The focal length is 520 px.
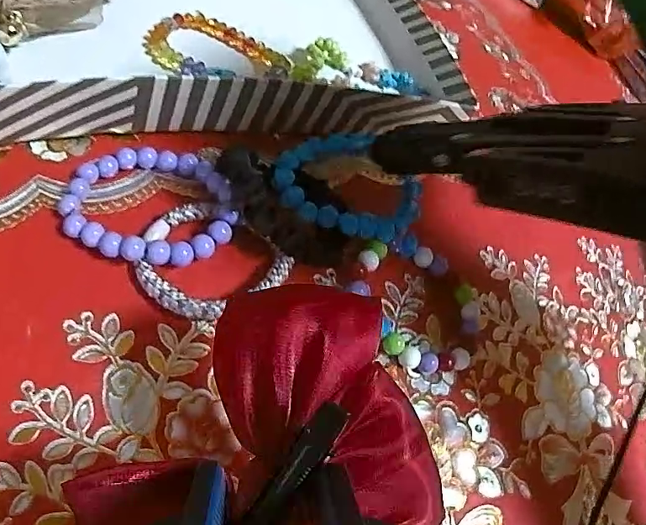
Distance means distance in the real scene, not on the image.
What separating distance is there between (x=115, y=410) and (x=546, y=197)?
154 millimetres

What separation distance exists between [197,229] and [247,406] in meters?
0.10

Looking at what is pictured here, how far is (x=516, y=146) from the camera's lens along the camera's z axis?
160mm

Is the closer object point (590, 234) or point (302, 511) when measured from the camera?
point (302, 511)

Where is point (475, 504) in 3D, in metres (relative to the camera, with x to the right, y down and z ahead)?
(0.068, 0.100, 0.198)

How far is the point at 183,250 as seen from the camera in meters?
0.19

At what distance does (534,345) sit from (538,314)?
0.83 inches

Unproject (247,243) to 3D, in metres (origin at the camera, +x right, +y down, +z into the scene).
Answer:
(-0.031, -0.008, 0.213)

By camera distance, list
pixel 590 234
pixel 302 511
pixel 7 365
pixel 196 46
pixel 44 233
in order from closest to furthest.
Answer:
pixel 302 511
pixel 7 365
pixel 44 233
pixel 196 46
pixel 590 234

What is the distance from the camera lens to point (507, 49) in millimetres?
432

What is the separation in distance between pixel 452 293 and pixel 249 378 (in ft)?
0.48

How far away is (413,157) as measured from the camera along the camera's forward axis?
20.2cm

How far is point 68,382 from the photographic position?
15.9 centimetres

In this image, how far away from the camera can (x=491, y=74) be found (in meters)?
0.39

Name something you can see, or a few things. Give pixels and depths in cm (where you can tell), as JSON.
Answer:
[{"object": "silver woven bangle", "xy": [190, 295]}, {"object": "purple bead bracelet", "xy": [124, 202]}, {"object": "red organza bow hair clip", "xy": [317, 380], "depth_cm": 12.4}, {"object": "multicolour bead string", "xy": [433, 329]}]

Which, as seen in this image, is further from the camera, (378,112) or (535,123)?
(378,112)

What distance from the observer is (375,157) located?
0.21 meters

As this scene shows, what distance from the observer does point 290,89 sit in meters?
0.22
